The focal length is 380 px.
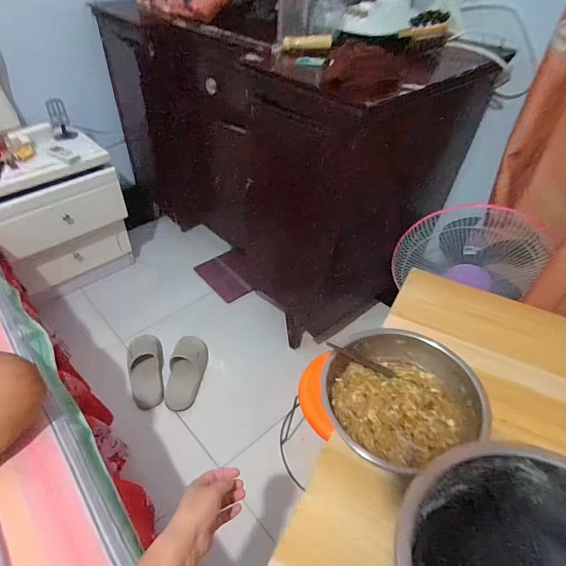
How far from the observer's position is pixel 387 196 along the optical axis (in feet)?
4.15

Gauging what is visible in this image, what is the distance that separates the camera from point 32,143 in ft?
4.11

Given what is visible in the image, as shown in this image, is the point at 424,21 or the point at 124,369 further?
the point at 124,369

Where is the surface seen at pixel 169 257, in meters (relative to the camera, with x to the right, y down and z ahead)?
(-0.501, -0.102, 1.628)

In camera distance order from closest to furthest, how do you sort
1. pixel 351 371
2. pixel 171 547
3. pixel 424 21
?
pixel 171 547, pixel 351 371, pixel 424 21

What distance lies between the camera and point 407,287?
821 mm

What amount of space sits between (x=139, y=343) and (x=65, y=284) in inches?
15.62

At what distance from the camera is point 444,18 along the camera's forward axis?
0.97 metres

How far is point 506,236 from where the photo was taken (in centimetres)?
112.7

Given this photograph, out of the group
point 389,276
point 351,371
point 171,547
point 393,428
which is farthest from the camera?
point 389,276

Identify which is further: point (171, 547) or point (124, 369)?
point (124, 369)

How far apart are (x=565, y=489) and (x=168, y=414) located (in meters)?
0.97

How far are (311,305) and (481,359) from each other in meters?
0.67

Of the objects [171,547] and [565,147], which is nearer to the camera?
[171,547]

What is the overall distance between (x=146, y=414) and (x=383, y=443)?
2.655 feet

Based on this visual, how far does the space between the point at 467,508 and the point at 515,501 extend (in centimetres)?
5.5

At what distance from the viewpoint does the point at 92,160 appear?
4.115ft

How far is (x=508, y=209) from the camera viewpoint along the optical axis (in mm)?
1100

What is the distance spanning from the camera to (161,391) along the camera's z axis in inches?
45.62

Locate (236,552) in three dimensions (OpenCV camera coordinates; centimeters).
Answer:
(-11.5, 66.8, 85.9)

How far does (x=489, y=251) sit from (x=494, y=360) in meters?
0.56

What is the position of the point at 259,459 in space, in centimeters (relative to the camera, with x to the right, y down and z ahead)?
(-7.6, 55.0, 110.8)

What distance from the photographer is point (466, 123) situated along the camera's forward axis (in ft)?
4.11
